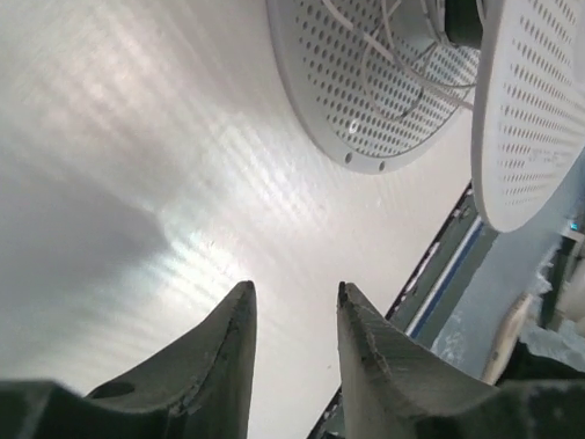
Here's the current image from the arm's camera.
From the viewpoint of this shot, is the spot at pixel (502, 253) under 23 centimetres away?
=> No.
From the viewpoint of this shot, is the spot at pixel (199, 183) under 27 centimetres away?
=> Yes.
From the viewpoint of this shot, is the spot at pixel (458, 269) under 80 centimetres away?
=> Yes.
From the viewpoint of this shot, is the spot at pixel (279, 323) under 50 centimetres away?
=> Yes.
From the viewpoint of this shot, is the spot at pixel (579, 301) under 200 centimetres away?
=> Yes.
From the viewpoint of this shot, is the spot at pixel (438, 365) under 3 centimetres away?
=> No.
